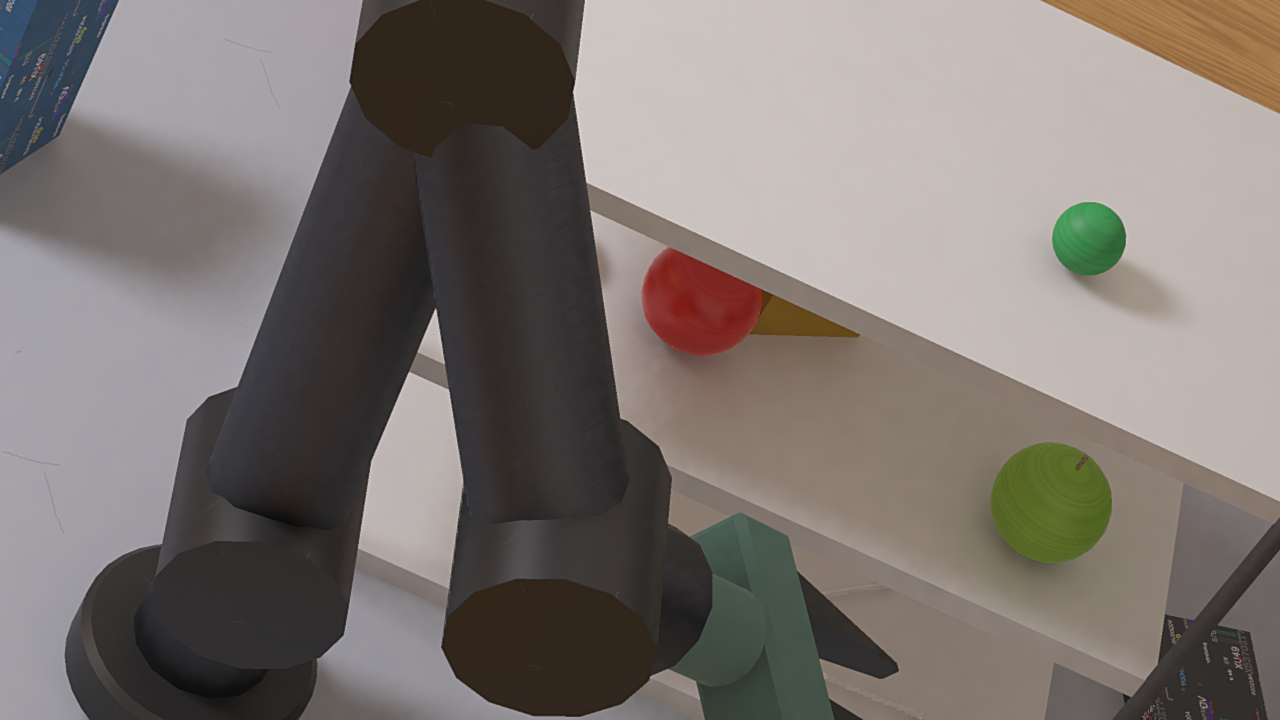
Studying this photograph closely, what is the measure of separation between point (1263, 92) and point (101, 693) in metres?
2.53

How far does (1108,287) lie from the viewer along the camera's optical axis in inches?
80.59

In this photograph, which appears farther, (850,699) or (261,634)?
(850,699)

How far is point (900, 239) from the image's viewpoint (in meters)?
2.01

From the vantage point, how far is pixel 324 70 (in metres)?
2.39

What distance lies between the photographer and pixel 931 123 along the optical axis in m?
2.07

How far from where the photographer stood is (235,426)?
190.4 centimetres

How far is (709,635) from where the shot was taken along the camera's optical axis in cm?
187.0

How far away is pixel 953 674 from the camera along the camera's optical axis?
2256 millimetres

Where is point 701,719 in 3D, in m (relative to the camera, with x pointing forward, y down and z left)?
(2.181, 0.188, -0.032)

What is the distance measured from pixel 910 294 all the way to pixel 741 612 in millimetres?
194

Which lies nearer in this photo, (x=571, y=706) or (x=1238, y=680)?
(x=571, y=706)

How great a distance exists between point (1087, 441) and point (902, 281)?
246mm

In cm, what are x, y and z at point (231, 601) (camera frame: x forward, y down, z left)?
(194.0, 11.2, 19.0)

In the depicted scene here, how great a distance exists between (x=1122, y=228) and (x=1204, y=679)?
0.38m

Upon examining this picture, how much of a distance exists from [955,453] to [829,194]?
20.2 cm

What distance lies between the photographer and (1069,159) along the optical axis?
209.9cm

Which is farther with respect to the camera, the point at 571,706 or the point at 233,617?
the point at 233,617

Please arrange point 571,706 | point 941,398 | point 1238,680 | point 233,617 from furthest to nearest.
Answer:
point 1238,680 → point 941,398 → point 233,617 → point 571,706

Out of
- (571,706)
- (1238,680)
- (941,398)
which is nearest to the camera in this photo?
(571,706)

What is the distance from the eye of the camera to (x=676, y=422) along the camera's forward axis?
208.1 cm

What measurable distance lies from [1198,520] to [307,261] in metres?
0.79

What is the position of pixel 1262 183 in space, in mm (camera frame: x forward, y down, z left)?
(2150, -91, -321)
